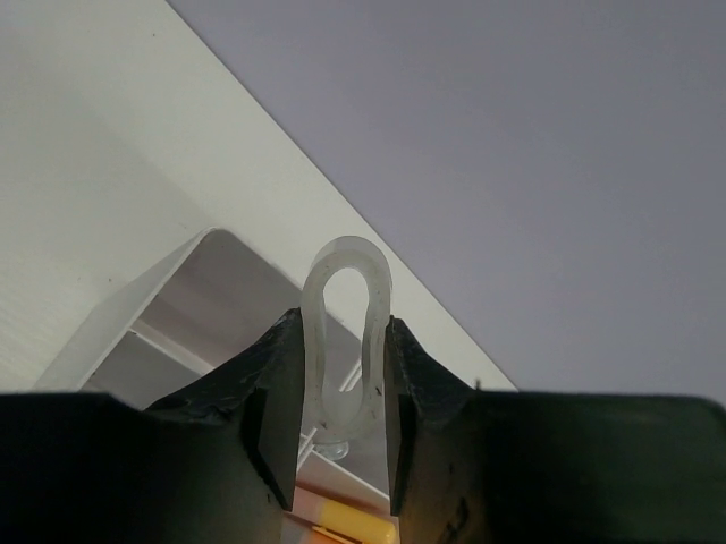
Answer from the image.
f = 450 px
distance from camera to the spot at pixel (59, 124) (cm)?
26.6 centimetres
distance from camera to the white rectangular plastic organiser box at (125, 329) (cm)?
15.7 centimetres
distance from camera to the spot at pixel (693, 289) (cm)?
38.8 centimetres
